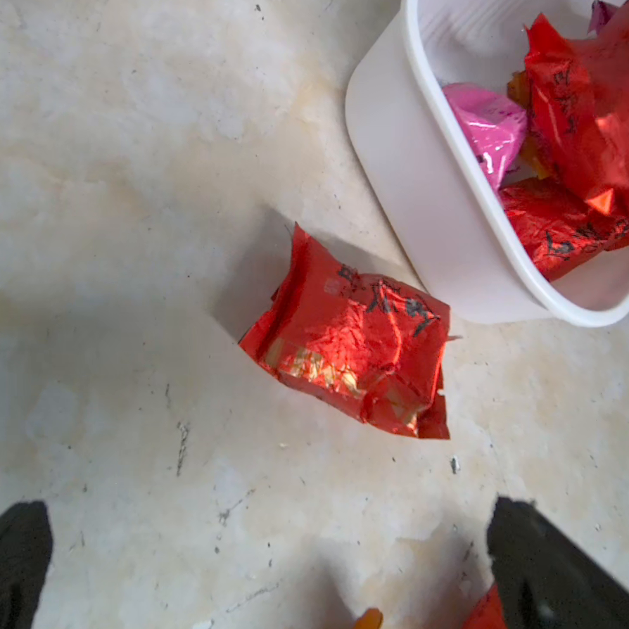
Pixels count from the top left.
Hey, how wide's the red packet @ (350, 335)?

around 0.070 meters

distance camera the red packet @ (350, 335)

around 0.172 meters

